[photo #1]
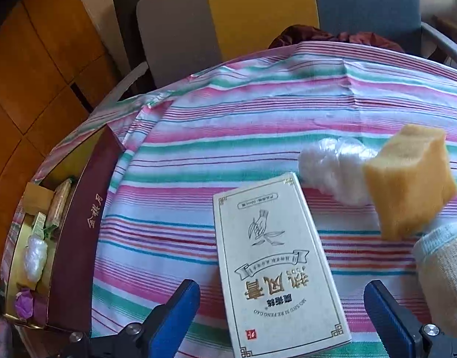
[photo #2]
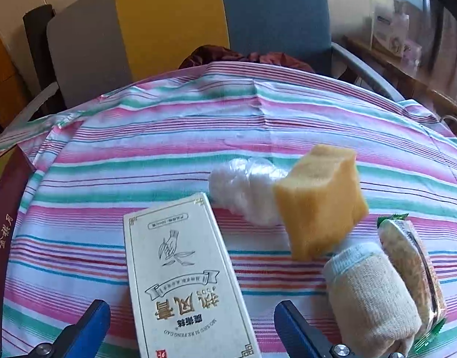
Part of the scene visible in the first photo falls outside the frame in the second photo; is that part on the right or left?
Left.
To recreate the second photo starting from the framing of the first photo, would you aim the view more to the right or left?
Right.
